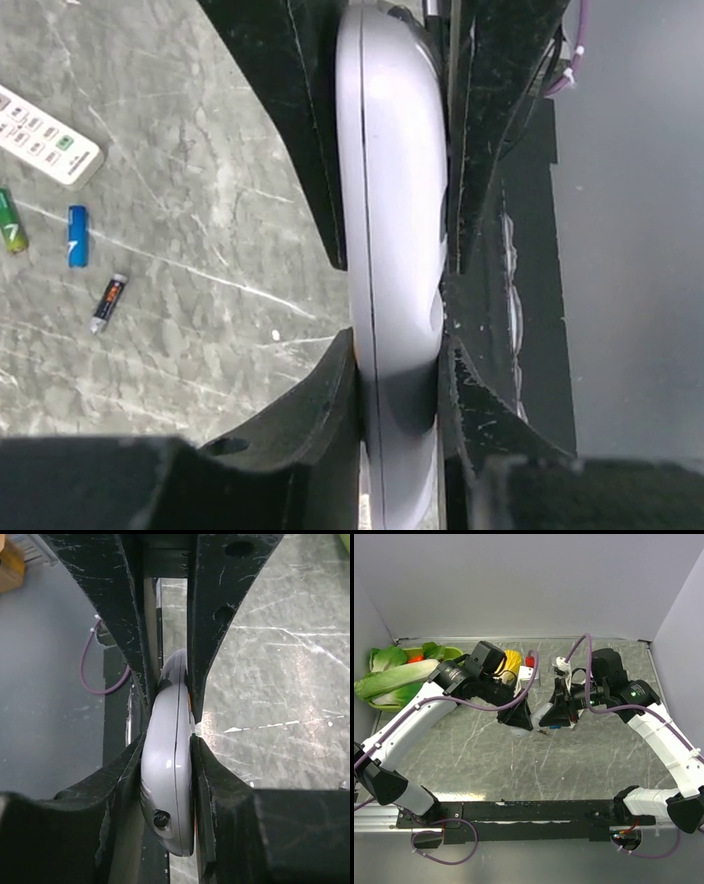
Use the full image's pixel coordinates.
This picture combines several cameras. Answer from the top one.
From the viewpoint of this photo, the grey remote @ (396, 224) is 9.8cm away.
In reality, the grey remote @ (396, 224) is 1.9cm wide.
